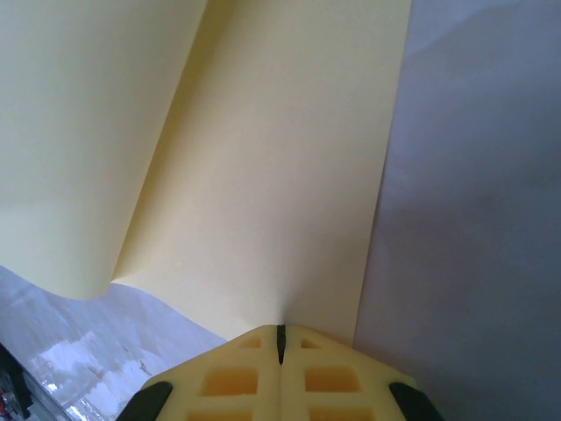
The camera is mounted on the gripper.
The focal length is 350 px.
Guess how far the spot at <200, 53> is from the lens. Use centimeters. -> 8.0 cm
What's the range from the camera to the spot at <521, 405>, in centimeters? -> 6.4 cm
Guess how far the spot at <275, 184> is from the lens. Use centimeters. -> 8.0 cm
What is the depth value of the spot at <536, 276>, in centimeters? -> 5.6 cm
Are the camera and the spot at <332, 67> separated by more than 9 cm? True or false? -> false
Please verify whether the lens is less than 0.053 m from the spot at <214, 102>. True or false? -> false
